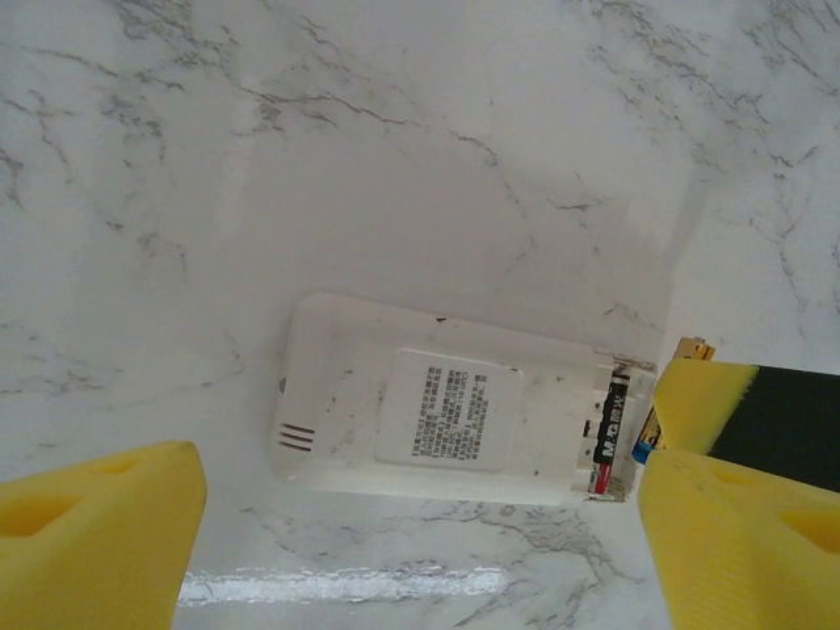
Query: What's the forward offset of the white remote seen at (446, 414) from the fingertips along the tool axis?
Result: around 4.5 centimeters
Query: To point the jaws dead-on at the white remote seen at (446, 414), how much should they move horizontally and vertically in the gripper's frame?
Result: right 0.6 centimeters and down 2.4 centimeters
